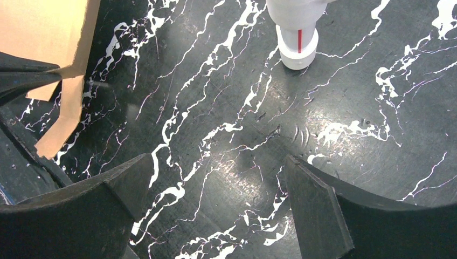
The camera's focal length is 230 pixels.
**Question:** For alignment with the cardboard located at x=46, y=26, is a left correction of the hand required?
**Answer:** Yes

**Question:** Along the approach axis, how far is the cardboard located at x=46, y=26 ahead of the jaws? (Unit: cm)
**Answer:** I'd say 23.1 centimetres.

